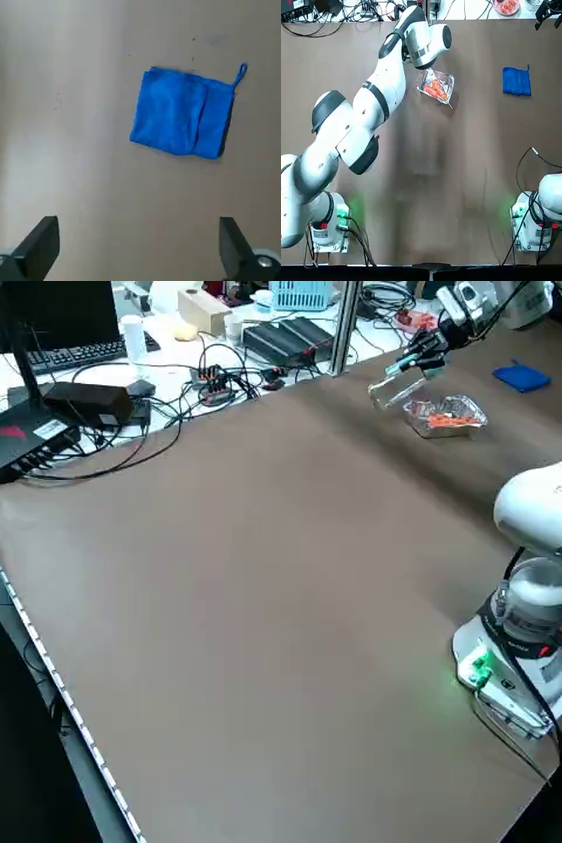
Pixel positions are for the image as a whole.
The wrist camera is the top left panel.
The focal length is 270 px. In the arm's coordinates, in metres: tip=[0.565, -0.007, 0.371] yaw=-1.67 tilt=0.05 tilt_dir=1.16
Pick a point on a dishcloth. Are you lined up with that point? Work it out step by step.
Dishcloth: pixel (184, 112)
Going straight down, the gripper lands at: (160, 134)
Gap right in the image ≈ 0.045 m
Gap up in the image ≈ 0.040 m
Image right, in the arm's axes = (cos(yaw), sin(yaw)) = (cos(-1.67), sin(-1.67)) = (-0.099, -0.995)
Image up, in the arm's axes = (-sin(yaw), cos(yaw)) = (0.995, -0.099)
Move = gap right · image right + gap up · image up = 0.045 · (-0.099, -0.995) + 0.040 · (0.995, -0.099) = (0.035, -0.049) m
Goal = tip + move = (0.565, -0.007) + (0.035, -0.049) = (0.600, -0.056) m
Length of the move = √(0.035² + (-0.049)²) = 0.060 m
Lined up (within 0.02 m)? 0.060 ≥ 0.02, so no
